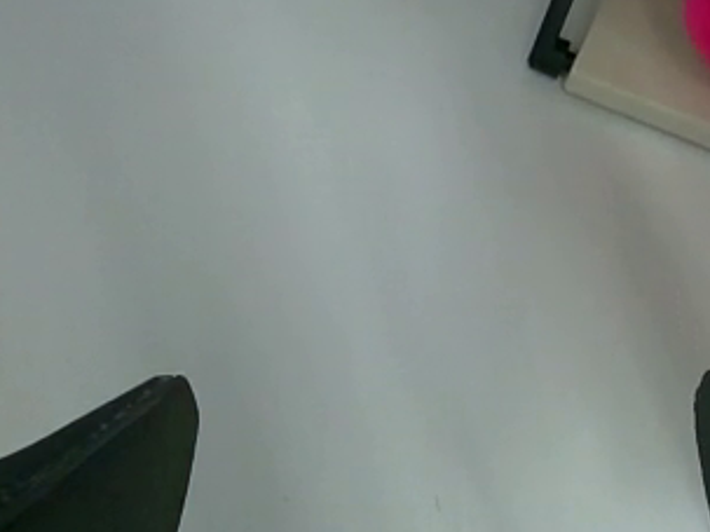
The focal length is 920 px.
**What depth does the camera see point column 507, row 256 at?**
22.0 inches

**What depth does the camera see point column 362, row 423 at?**
20.9 inches

**What depth does the camera see point column 441, row 401 at?**
21.0 inches

**What depth does the camera see point column 697, row 179 at?**
22.5 inches

**What depth does the camera see point column 26, row 209 at?**
22.8 inches

**What depth does the camera see point column 563, row 467 at?**
20.4 inches

